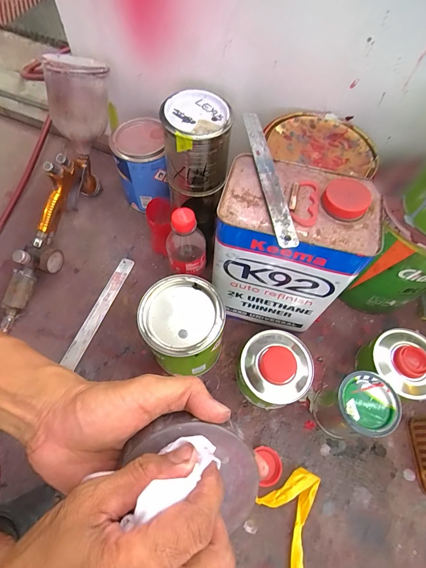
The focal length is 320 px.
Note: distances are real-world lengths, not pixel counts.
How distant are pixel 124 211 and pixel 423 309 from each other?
1.918 feet

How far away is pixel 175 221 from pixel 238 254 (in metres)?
0.093

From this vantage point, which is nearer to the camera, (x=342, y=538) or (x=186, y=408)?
(x=186, y=408)

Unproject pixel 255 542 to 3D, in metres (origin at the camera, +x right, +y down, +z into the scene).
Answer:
(0.054, 0.329, 0.402)

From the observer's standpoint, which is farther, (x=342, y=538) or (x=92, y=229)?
(x=92, y=229)

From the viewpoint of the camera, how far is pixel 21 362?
0.235m

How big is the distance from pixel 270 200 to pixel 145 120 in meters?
0.366

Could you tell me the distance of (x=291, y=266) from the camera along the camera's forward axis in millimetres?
356

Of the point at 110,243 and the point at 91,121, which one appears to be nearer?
the point at 91,121

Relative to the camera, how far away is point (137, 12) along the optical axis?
0.488 meters

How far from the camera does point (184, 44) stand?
1.616ft

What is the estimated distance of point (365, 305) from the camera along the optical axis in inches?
21.42

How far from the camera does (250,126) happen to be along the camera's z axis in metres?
0.374

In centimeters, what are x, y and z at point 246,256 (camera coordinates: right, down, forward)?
(3.8, -3.1, 35.8)

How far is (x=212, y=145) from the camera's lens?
1.430ft

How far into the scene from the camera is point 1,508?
34.7 centimetres

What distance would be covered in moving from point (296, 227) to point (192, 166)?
21.8cm

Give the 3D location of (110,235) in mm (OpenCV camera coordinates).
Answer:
(-197, -92, 606)

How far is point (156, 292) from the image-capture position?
0.405 meters

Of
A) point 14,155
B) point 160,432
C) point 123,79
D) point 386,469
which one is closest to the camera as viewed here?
point 160,432

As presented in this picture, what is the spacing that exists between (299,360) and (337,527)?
216 mm

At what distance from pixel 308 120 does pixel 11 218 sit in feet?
1.871

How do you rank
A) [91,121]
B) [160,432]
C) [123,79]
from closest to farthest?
[160,432] → [91,121] → [123,79]
